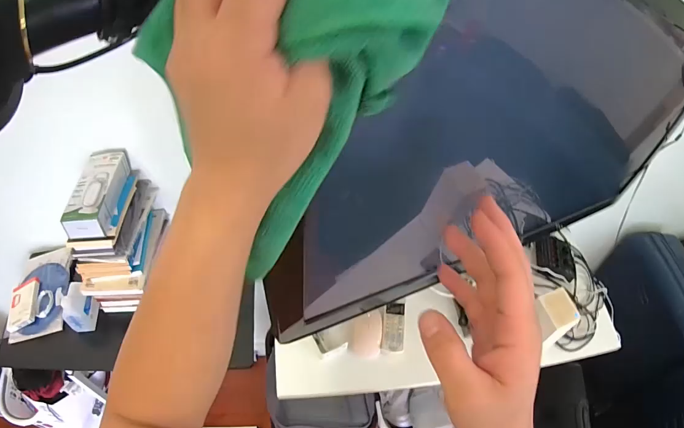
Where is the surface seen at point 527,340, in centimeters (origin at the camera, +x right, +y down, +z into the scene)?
(10.7, 6.9, 18.9)

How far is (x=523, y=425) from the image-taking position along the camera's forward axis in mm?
193

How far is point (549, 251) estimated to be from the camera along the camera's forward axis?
890 millimetres

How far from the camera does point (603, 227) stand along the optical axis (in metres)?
1.012

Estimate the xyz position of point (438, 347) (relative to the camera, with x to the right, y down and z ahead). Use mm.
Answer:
(55, 75, 201)

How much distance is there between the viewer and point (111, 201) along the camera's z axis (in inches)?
27.40

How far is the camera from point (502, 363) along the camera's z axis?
19.3cm

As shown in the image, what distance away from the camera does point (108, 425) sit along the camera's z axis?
0.736 feet

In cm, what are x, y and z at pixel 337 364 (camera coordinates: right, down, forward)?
(-1.0, 28.8, 68.5)

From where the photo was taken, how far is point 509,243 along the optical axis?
211 millimetres

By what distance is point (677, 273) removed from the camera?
0.919 metres

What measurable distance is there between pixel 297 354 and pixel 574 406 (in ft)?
2.498

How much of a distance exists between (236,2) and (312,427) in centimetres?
102.2

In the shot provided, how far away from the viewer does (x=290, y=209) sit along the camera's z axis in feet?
0.827
